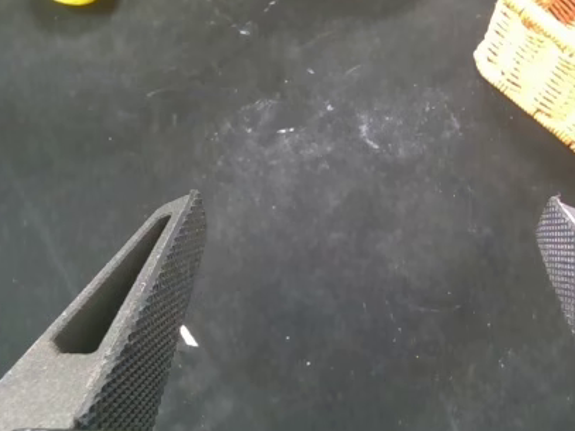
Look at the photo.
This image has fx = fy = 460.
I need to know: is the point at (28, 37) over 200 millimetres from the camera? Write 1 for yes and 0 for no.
1

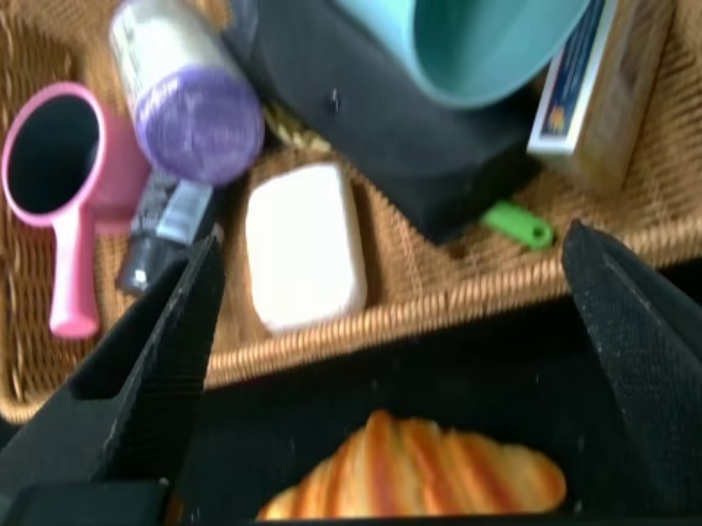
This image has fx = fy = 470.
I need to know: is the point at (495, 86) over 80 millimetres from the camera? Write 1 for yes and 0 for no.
1

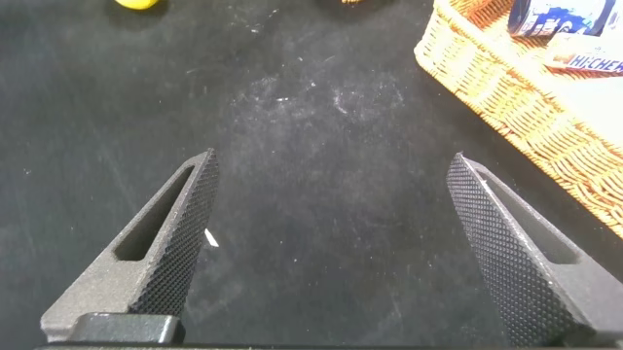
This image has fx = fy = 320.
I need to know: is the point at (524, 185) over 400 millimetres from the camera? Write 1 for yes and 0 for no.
0

